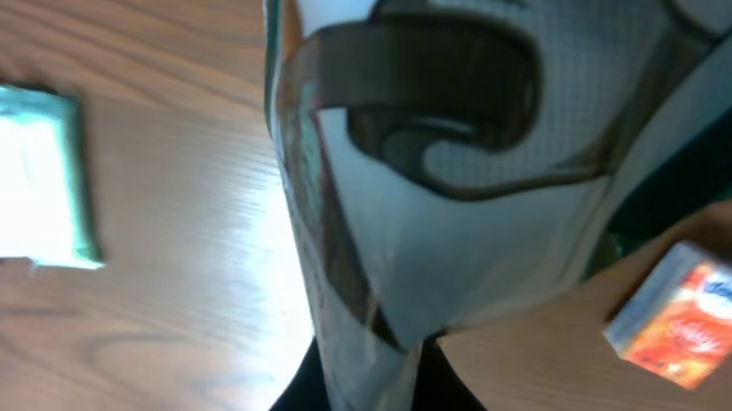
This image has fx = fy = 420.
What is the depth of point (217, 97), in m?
0.262
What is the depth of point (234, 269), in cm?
29.9
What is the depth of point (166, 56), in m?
0.259
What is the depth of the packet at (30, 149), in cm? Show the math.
Physical span ≈ 12.4 cm
Opposite edges: (30, 84), (30, 258)
Apparent span = 258 − 84 = 174 px
Depth = focal length × physical span ÷ apparent span = 420 × 12.4 ÷ 174 = 29.9 cm
